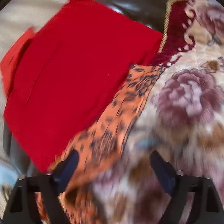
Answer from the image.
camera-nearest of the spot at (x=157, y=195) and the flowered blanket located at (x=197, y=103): spot at (x=157, y=195)
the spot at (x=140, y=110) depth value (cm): 21.6
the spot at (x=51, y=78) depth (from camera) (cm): 37.4
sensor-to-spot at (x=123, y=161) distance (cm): 18.2
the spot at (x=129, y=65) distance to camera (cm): 33.0
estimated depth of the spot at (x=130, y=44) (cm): 32.0
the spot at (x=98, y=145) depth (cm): 23.3
